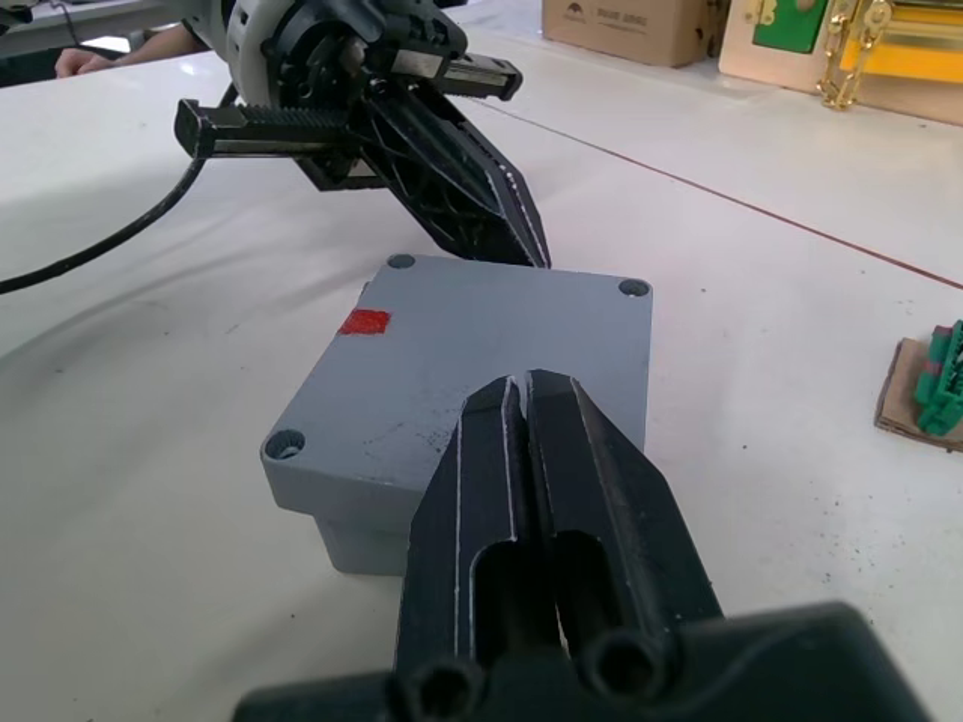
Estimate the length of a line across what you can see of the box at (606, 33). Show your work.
Actual size ≈ 15.4 cm
Edge pixels: (543, 33), (715, 33)
Size in pixels = 715 - 543 = 172 px
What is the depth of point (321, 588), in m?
0.15
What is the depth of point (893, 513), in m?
0.16
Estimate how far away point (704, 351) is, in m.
0.20
